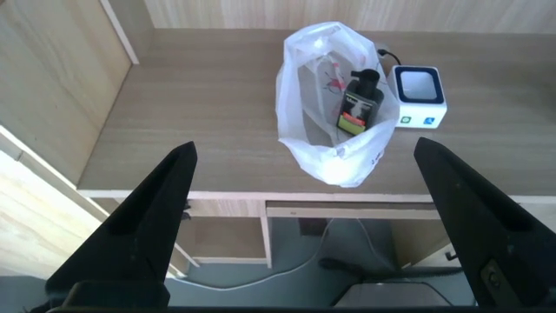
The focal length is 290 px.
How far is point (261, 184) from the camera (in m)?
0.48
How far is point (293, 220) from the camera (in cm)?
116.9
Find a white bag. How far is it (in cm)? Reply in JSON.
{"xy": [327, 51], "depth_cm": 59.3}
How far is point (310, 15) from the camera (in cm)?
68.2
